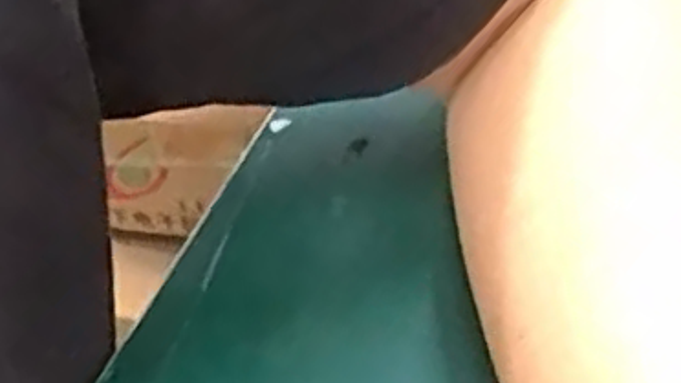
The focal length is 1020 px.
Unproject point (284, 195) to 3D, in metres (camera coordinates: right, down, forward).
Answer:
(-0.017, 0.001, 0.325)

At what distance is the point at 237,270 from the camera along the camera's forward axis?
0.994 feet

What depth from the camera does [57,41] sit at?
0.688 feet

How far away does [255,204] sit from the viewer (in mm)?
324

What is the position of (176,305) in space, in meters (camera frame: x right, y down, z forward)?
(-0.046, 0.032, 0.300)

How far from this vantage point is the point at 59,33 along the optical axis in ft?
0.684

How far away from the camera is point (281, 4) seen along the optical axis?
0.235m

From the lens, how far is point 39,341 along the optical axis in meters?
0.251

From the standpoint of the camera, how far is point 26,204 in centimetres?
22.5

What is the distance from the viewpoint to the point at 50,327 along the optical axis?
25.0cm

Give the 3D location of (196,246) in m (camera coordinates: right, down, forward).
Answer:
(-0.043, 0.016, 0.314)

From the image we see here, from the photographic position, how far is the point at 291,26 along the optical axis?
240 mm
